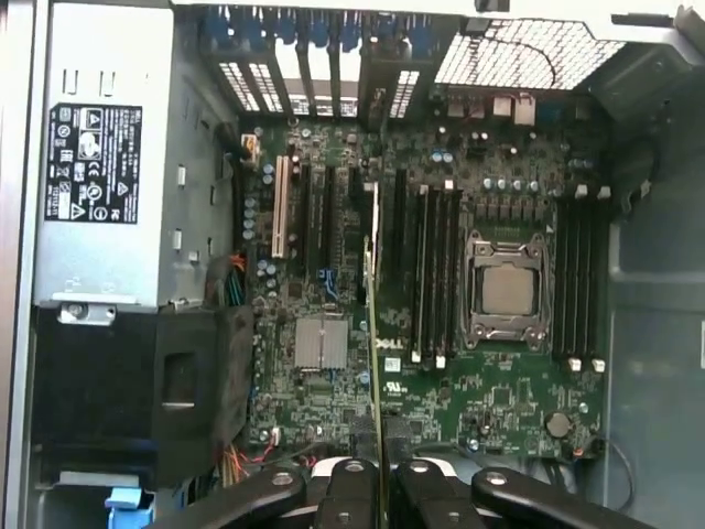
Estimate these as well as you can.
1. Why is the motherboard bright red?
It isn't red, it's green.
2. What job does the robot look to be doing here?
It seems to be inserting or removing an expansion card in the computer.
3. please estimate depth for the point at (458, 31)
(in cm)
Close to 26.0 centimeters.
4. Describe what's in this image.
An open Dell computer chassis seen from above, with a green motherboard, a CPU socket, slots and a metal power supply on the left, and a black gripper holding a thin board edge-on over it.
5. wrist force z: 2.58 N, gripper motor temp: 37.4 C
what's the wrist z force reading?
2.58 N
